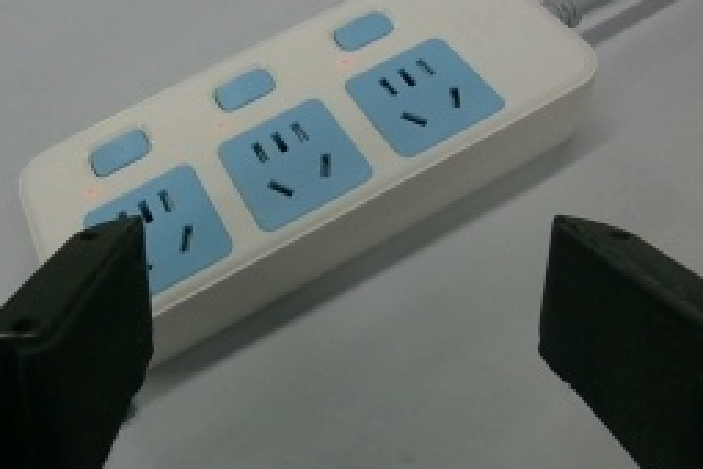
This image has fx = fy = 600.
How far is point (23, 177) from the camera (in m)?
0.18
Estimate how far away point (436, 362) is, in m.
0.16
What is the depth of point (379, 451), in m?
0.15
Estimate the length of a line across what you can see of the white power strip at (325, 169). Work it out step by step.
Physical size ≈ 7.2 cm
Edge pixels: (258, 47), (367, 246)
Size in the image = sqrt((367 - 258)^2 + (246 - 47)^2) = 227 px
